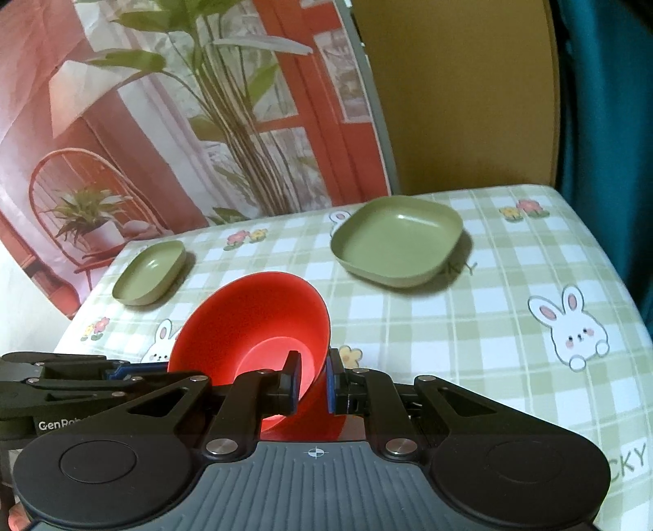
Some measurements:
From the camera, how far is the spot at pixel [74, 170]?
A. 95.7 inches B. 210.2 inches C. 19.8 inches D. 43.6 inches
C
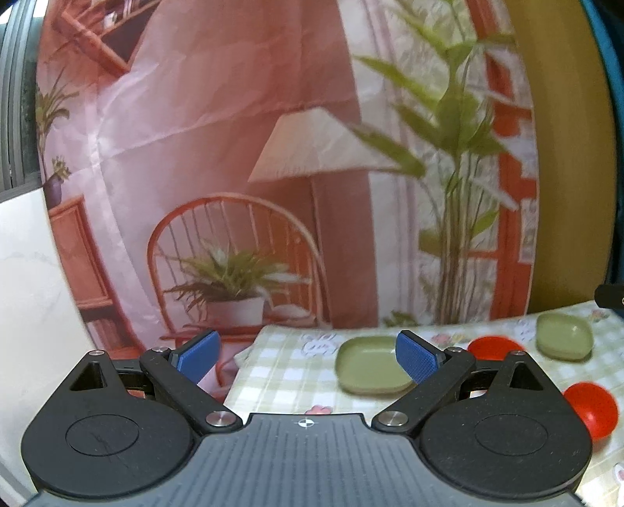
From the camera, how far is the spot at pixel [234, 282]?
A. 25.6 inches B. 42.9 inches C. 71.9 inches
A
